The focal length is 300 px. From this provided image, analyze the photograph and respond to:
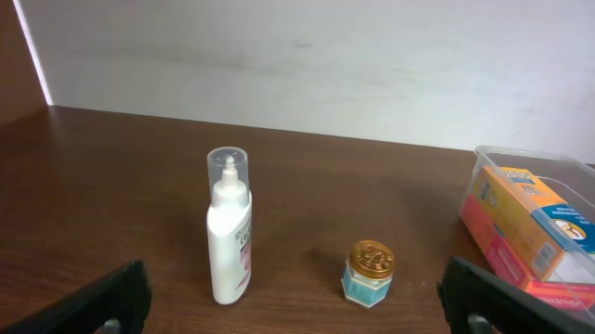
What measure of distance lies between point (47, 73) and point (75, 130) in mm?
179

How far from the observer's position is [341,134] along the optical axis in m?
0.636

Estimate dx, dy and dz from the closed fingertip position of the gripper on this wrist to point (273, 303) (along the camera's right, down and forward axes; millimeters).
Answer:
(-22, 91, 181)

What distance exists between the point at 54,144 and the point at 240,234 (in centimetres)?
45.7

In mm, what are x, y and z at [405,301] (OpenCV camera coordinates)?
(104, 131, 291)

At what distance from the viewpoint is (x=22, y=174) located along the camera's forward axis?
0.416 meters

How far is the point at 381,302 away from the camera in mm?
287

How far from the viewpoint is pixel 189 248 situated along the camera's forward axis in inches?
12.80

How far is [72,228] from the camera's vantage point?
1.097ft

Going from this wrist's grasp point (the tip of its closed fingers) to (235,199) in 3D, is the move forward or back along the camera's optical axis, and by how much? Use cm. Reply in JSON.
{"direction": "forward", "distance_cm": 13.0}

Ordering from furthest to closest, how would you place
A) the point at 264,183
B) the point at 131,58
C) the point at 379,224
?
the point at 131,58, the point at 264,183, the point at 379,224

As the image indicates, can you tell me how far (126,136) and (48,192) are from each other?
0.587 ft

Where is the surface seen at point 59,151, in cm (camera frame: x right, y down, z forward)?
(-38.3, -2.6, 47.9)

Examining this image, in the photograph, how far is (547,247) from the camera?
27.2 cm

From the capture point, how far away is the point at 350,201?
430 mm

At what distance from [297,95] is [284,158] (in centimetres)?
15.0

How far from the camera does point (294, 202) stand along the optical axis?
1.363 feet

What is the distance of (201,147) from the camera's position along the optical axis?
53.5 cm

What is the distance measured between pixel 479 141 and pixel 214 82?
55.6 cm

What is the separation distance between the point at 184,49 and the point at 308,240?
0.446 m

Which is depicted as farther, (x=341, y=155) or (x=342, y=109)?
(x=342, y=109)

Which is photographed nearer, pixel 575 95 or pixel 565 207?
pixel 565 207

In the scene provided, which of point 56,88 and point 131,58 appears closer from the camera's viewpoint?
point 131,58

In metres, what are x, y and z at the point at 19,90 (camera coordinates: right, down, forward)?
(-0.546, -0.152, 0.585)

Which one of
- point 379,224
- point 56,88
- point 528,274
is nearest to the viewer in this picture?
point 528,274

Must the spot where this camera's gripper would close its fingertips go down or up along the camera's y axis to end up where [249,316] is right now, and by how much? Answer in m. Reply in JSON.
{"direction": "down", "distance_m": 0.097}

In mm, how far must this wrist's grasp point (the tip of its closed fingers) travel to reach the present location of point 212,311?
206
